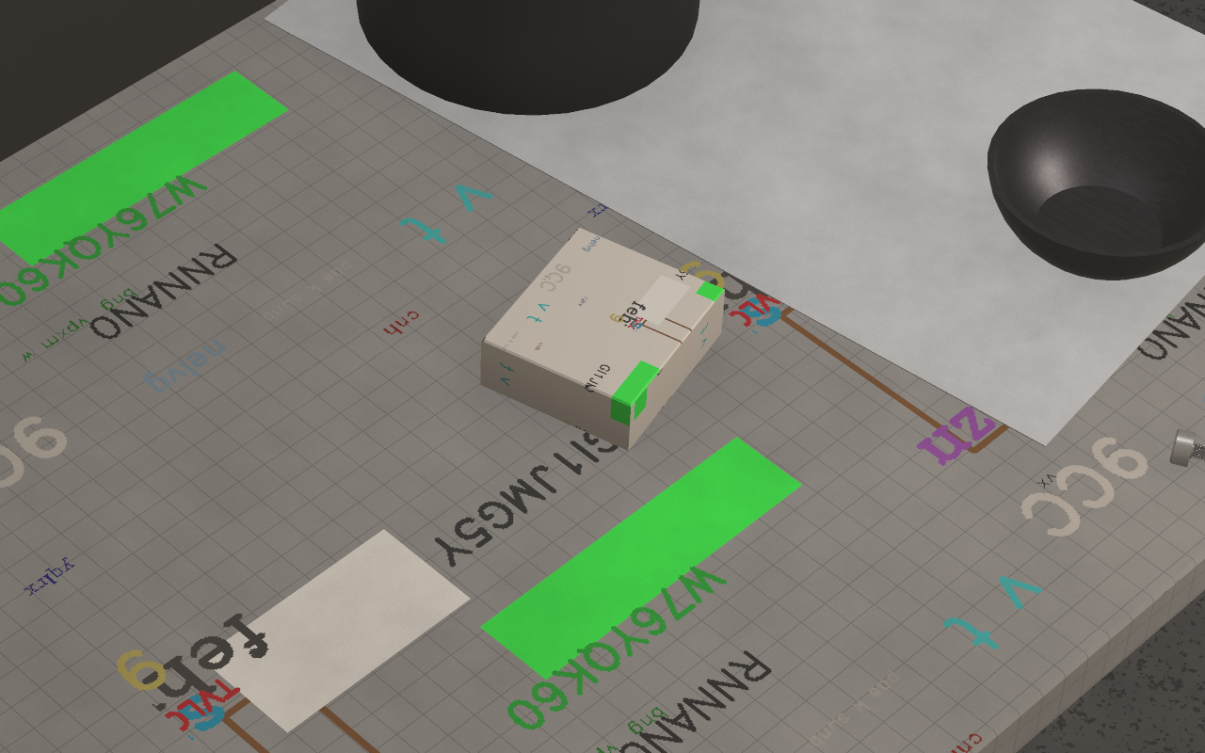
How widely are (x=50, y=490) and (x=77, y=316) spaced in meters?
0.102

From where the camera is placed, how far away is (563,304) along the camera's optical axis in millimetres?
1459

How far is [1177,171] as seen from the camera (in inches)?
60.81

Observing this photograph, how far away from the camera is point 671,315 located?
1.457 m

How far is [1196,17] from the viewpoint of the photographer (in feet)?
9.744

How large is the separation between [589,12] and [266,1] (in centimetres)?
57.7

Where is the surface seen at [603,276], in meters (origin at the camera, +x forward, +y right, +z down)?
(1.472, 0.001, -0.043)

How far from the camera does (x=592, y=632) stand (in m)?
1.371

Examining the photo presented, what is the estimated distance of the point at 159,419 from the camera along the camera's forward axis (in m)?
1.444

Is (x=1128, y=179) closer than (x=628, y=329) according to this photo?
No

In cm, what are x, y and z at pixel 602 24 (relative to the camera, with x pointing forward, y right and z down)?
(155.2, 0.0, -16.1)

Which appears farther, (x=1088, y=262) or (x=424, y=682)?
(x=1088, y=262)

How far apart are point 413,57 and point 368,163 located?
5.9 cm

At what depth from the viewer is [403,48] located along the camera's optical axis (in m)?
1.585

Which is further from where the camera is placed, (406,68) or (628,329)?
(406,68)

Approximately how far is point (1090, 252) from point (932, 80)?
171mm

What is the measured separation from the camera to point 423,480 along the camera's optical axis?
4.674 feet

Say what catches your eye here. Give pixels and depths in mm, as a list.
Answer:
- bowl (1101, 182): 1558 mm
